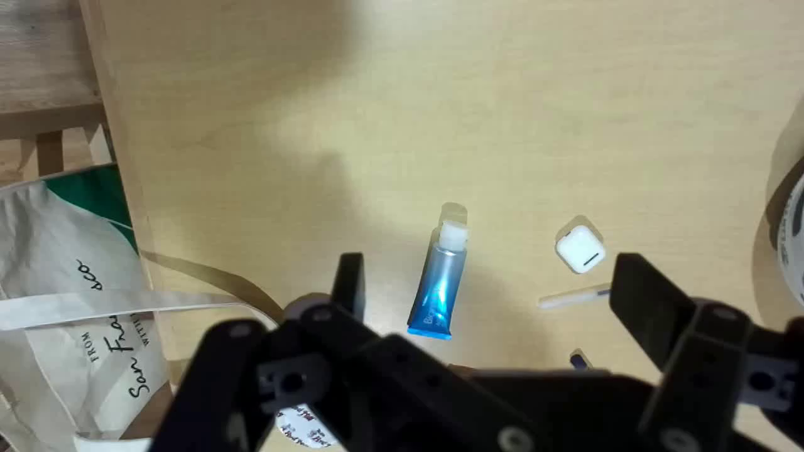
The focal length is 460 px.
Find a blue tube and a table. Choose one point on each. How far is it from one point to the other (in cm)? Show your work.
Blue tube: at (440, 283), depth ≈ 53.1 cm
Table: at (534, 125), depth ≈ 50.1 cm
Gap in the image plane ≈ 20.2 cm
Depth gap = 53.1 - 50.1 = 3.0 cm
Total distance = sqrt(gap in the image plane^2 + depth gap^2) = sqrt(20.2^2 + 3.0^2) = 20.4 cm
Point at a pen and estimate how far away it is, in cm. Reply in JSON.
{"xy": [568, 299], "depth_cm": 57.1}
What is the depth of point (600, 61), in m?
0.483
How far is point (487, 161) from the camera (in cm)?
51.1
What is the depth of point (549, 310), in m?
0.577
